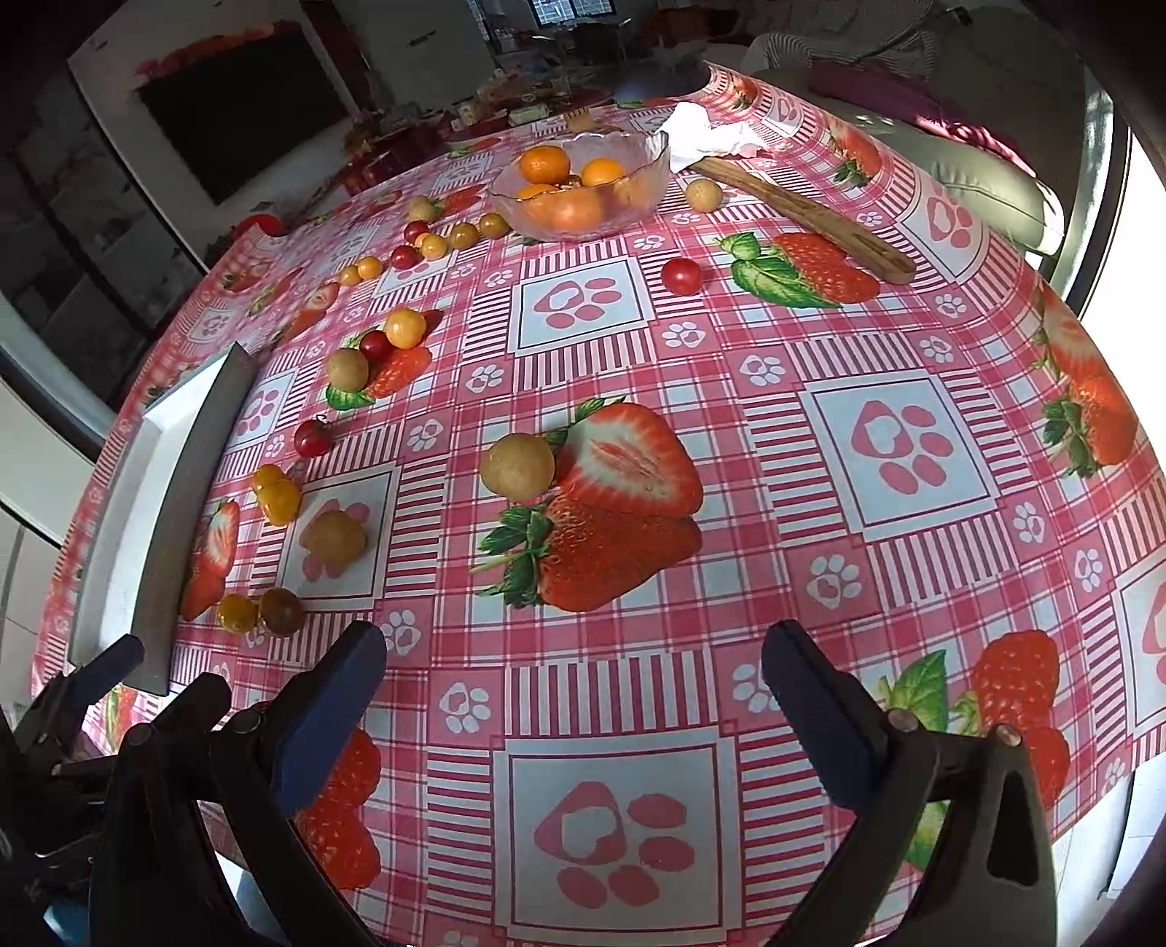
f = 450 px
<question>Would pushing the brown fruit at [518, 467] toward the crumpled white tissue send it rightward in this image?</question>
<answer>yes</answer>
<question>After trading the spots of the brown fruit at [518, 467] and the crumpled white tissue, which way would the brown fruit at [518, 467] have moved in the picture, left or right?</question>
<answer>right</answer>
